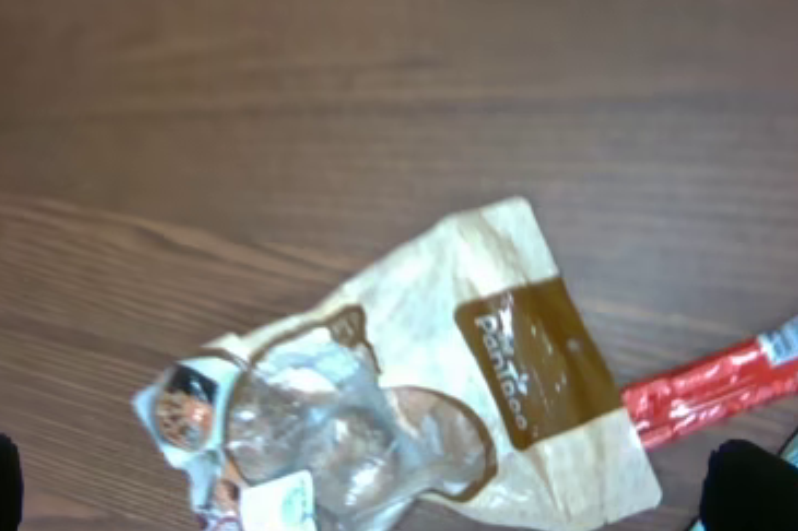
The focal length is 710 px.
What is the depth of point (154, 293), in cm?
41.5
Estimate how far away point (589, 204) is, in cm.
36.9
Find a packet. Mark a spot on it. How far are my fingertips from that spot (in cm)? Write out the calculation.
Where the fingertips would meet: at (366, 473), depth ≈ 9.5 cm
Packet: at (429, 390), depth ≈ 33.3 cm
Forward = object depth − fingertip depth = 33.3 − 9.5 = 23.8 cm
Right of the fingertips ≈ 2.9 cm
Down from the fingertips ≈ 4.8 cm
Distance = √(forward² + right² + down²) = √(23.8² + 2.9² + 4.8²) = 24.5 cm
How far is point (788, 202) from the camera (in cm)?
34.7
